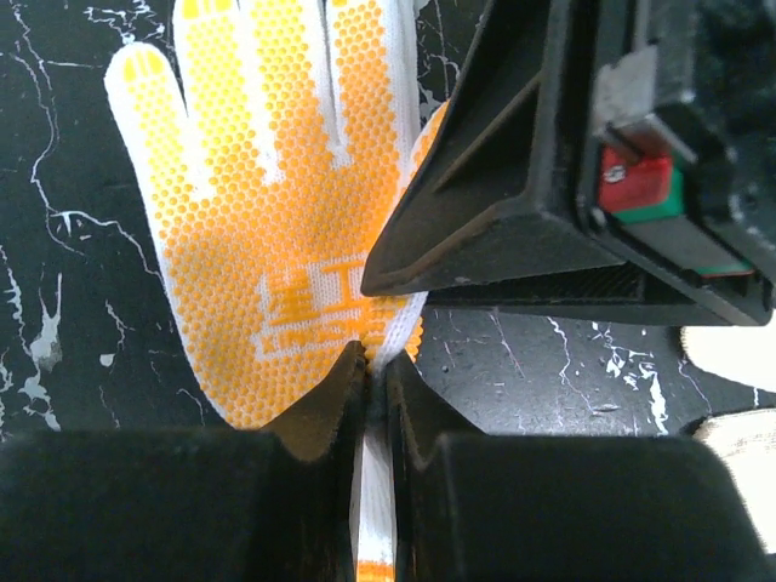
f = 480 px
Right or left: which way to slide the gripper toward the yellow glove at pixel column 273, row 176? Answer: Left, no doubt.
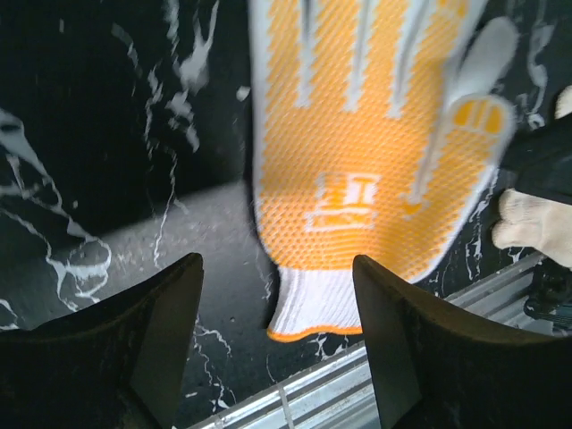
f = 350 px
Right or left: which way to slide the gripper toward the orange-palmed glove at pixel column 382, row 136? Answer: Right, no doubt.
